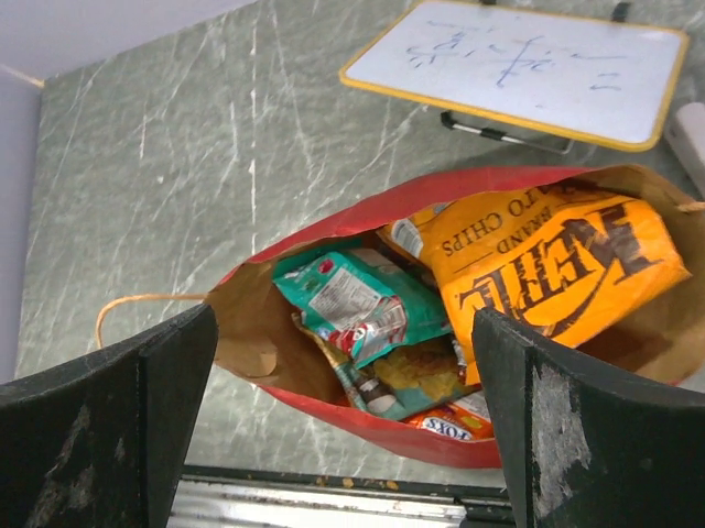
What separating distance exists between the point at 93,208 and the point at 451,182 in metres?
0.69

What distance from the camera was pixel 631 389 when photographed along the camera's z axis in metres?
0.07

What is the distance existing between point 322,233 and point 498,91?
0.22 m

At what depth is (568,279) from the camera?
10.69 inches

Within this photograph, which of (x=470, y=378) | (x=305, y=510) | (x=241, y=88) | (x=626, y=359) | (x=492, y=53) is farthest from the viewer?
(x=241, y=88)

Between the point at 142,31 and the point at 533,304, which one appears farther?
the point at 142,31

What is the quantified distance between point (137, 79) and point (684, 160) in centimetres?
82.4

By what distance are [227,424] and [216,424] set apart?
19 mm

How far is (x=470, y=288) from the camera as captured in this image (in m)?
0.34

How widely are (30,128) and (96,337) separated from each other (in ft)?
1.61

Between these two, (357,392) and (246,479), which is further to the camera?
(246,479)

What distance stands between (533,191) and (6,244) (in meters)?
0.92

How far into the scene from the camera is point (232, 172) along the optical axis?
649 millimetres

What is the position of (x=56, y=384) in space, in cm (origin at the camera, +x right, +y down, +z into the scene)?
(-5.1, 2.1, 7.2)

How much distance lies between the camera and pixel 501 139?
0.51 m

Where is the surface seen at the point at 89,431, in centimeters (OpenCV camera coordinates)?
(-4.9, 3.1, 7.8)

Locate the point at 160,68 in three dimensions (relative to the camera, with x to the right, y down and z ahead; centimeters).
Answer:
(-34.7, -33.3, 74.3)

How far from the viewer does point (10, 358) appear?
30.44 inches

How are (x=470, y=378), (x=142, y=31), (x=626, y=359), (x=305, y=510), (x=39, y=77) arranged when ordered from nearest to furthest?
(x=626, y=359) < (x=470, y=378) < (x=305, y=510) < (x=142, y=31) < (x=39, y=77)

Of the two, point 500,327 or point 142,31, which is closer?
point 500,327

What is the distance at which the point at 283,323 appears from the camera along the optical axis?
41.7 cm

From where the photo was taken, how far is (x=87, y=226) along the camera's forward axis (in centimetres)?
74.8

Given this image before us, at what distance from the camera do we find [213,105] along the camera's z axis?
2.245 ft
